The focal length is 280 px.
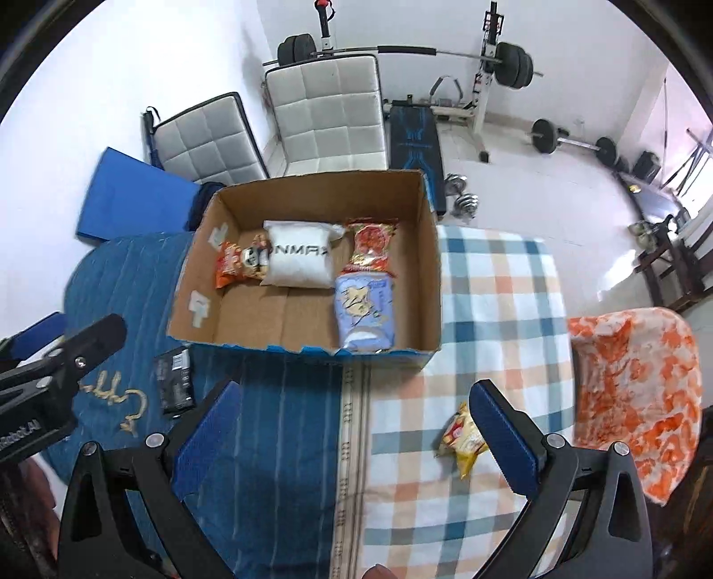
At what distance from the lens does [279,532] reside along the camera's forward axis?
0.280 m

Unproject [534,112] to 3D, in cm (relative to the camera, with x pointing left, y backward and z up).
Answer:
(-145.6, -145.0, 153.4)

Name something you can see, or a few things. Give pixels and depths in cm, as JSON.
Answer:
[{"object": "white packet", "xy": [301, 261], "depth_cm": 37.8}, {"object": "yellow snack bag", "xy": [461, 439], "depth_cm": 27.5}, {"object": "pale blue packet", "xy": [363, 312], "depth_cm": 34.1}, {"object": "black packet", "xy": [175, 379], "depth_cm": 36.8}, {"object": "checked blanket", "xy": [499, 312], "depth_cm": 36.9}, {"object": "red-orange bag", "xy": [370, 247], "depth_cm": 38.9}]

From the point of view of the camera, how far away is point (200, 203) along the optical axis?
0.835 meters

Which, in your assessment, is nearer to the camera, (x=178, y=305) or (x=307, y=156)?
(x=178, y=305)

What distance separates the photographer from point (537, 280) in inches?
15.07

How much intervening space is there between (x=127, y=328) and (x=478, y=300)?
660mm

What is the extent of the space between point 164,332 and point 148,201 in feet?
1.856

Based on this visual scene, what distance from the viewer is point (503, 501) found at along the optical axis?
0.866ft

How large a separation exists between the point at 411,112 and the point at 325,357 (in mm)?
1763

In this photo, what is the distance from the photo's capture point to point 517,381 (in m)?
0.324

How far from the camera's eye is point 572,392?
12.05 inches

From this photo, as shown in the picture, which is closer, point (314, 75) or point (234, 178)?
point (314, 75)

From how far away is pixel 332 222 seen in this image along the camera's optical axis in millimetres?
454

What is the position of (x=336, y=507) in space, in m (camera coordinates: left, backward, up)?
(0.024, -0.293, -0.276)

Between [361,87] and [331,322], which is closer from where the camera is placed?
[331,322]

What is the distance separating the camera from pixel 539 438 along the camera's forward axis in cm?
6.4

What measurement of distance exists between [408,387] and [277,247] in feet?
0.873
